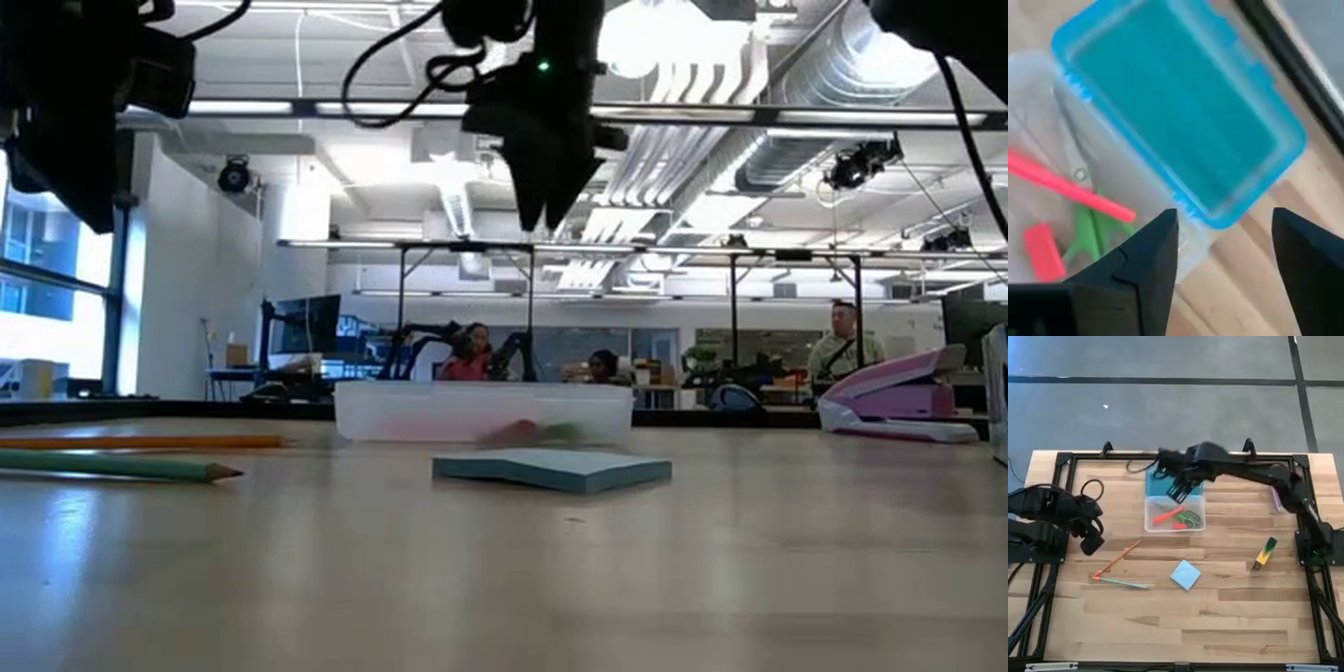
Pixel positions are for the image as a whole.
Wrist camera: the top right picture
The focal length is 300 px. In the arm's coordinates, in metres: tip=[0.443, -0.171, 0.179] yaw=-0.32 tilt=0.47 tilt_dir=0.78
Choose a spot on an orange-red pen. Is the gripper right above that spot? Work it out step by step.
Orange-red pen: pixel (1050, 179)
Where the gripper would land: (1171, 199)
Error right in the picture ≈ -0.100 m
Error up in the picture ≈ 0.016 m
Picture right, in the arm's axes = (cos(yaw), sin(yaw)) = (cos(-0.32), sin(-0.32)) = (0.949, -0.315)
Picture up, in the arm's axes = (-sin(yaw), cos(yaw)) = (0.315, 0.949)
Move = error right × picture right + error up × picture up = -0.100 × (0.949, -0.315) + 0.016 × (0.315, 0.949) = (-0.090, 0.047) m
New position = tip + move = (0.443, -0.171) + (-0.090, 0.047) = (0.353, -0.124) m
Length of the move = √((-0.090)² + 0.047²) = 0.102 m
Lined up (within 0.02 m)? 0.102 ≥ 0.02, so no
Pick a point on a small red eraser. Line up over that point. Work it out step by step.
Small red eraser: pixel (1042, 251)
Where the gripper would land: (1171, 199)
Error right in the picture ≈ -0.107 m
Error up in the picture ≈ -0.044 m
Picture right, in the arm's axes = (cos(yaw), sin(yaw)) = (cos(-0.32), sin(-0.32)) = (0.949, -0.315)
Picture up, in the arm's axes = (-sin(yaw), cos(yaw)) = (0.315, 0.949)
Move = error right × picture right + error up × picture up = -0.107 × (0.949, -0.315) + (-0.044) × (0.315, 0.949) = (-0.115, -0.008) m
New position = tip + move = (0.443, -0.171) + (-0.115, -0.008) = (0.328, -0.179) m
Length of the move = √((-0.115)² + (-0.008)²) = 0.115 m
Lined up before the move (within 0.02 m)? 0.115 ≥ 0.02, so no
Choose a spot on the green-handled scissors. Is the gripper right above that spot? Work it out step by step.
Green-handled scissors: pixel (1087, 229)
Where the gripper would land: (1171, 199)
Error right in the picture ≈ -0.072 m
Error up in the picture ≈ -0.026 m
Picture right, in the arm's axes = (cos(yaw), sin(yaw)) = (cos(-0.32), sin(-0.32)) = (0.949, -0.315)
Picture up, in the arm's axes = (-sin(yaw), cos(yaw)) = (0.315, 0.949)
Move = error right × picture right + error up × picture up = -0.072 × (0.949, -0.315) + (-0.026) × (0.315, 0.949) = (-0.077, -0.002) m
New position = tip + move = (0.443, -0.171) + (-0.077, -0.002) = (0.366, -0.173) m
Length of the move = √((-0.077)² + (-0.002)²) = 0.077 m
Lined up (within 0.02 m)? 0.077 ≥ 0.02, so no
